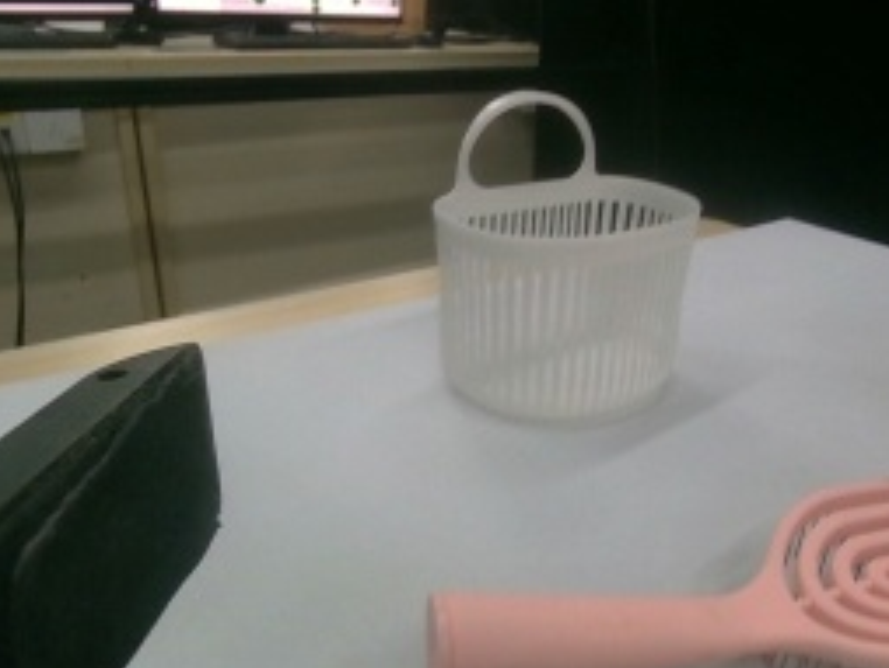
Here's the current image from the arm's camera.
**Does the basket surpass 28 centimetres in width? Reply YES or NO.**
NO

**Estimate, in the real 3D scene, the distance from the brush handle near [519, 645] to the basket near [565, 250]. Report lengths in cm. A rough figure will do.**
The estimated distance from the basket near [565, 250] to the brush handle near [519, 645] is 17 centimetres.

**In this image, which is closer: the brush handle or the basket?**
Between the brush handle and the basket, the one closer to the camera is the brush handle.

**Report the depth value at the pink vented hairbrush. Report lengths in cm. A rough figure will do.**
Relative to the camera, the pink vented hairbrush sits at a depth of 21 centimetres.

